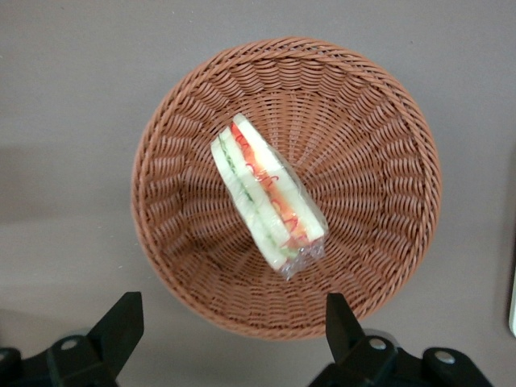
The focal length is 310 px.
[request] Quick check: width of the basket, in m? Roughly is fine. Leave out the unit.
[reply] 0.29
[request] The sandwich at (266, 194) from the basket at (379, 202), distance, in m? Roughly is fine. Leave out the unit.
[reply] 0.16
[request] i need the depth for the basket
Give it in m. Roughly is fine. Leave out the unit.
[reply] 0.34
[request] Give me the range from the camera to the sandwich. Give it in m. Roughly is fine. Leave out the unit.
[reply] 0.24
